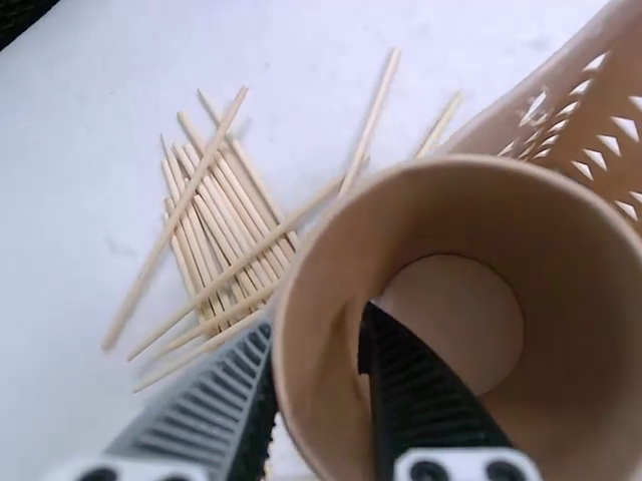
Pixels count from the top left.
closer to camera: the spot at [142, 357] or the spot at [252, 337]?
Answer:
the spot at [252, 337]
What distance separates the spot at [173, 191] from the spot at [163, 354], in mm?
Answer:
about 92 millimetres
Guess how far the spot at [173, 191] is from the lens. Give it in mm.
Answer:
about 246 millimetres
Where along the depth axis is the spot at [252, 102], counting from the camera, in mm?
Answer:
about 234 millimetres
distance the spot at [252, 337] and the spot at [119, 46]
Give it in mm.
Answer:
about 191 millimetres
